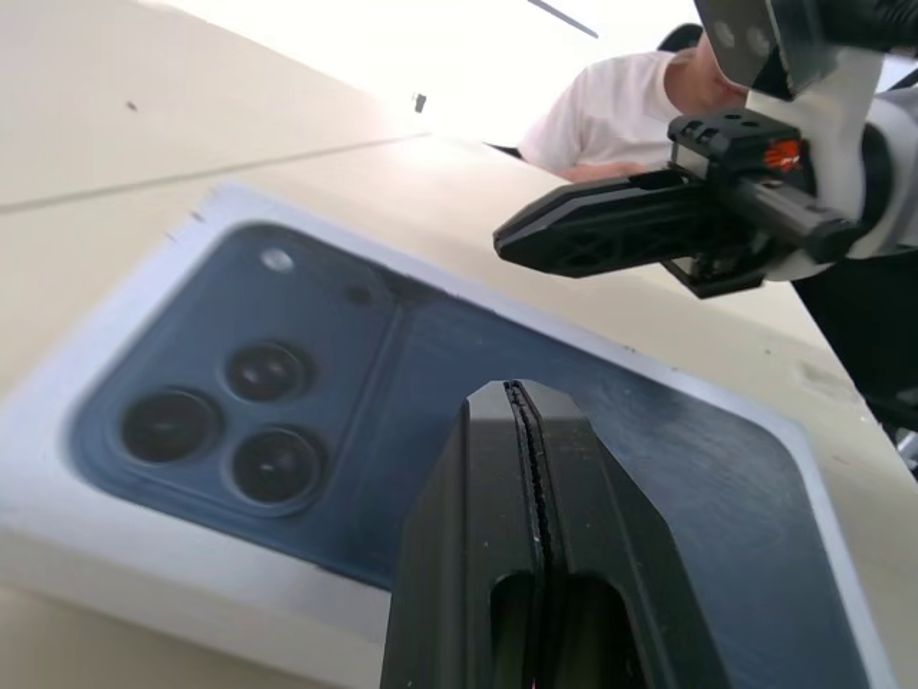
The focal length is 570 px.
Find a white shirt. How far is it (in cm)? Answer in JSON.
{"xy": [610, 118], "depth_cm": 98.0}
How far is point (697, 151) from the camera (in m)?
0.185
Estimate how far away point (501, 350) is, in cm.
15.5
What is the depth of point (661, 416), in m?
0.170
